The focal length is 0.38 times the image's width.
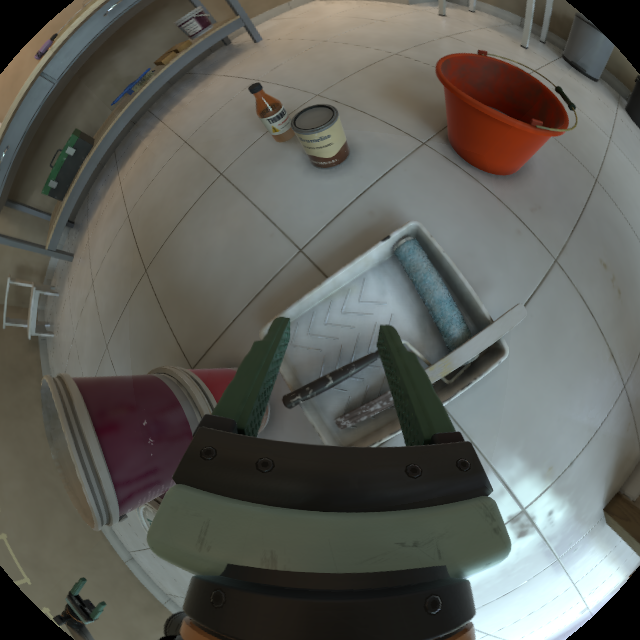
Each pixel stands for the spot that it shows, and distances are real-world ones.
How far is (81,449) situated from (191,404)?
0.173 m

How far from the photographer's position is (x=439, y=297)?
0.360 metres

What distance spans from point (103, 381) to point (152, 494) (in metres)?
0.146

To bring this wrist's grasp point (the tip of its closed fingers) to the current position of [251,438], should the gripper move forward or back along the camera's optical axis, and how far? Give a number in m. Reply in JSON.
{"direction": "back", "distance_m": 0.110}

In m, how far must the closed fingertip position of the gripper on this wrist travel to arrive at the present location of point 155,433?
0.233

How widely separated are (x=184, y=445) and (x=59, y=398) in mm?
163

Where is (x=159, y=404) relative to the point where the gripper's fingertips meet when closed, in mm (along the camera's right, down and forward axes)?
(-206, 95, 72)

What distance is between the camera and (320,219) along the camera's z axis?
48.7cm

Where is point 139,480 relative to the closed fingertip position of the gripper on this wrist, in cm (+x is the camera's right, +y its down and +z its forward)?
(-20.0, 16.1, -0.2)

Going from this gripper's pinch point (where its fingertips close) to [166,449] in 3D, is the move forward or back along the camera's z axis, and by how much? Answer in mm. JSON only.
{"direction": "forward", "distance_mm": 46}

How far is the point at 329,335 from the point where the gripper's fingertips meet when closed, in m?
0.265

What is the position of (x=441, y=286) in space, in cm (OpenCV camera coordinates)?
(20.0, -5.5, 36.3)

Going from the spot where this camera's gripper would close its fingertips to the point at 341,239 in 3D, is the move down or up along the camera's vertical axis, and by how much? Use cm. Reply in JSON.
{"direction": "up", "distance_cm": 17.0}

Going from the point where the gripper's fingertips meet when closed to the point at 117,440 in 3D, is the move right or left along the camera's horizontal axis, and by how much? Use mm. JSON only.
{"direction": "left", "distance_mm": 211}

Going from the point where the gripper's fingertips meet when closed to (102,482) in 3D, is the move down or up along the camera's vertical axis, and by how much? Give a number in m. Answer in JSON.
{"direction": "down", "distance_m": 0.139}

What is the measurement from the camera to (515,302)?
0.360 meters

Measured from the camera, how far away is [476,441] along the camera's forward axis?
0.358m

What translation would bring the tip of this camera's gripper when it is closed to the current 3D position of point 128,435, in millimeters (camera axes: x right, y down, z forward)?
(-207, 111, 8)

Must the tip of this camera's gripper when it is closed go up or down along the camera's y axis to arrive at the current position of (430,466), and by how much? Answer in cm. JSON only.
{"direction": "down", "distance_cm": 3.0}

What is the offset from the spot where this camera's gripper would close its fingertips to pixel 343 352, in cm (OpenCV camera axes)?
(3.1, 4.9, 25.5)
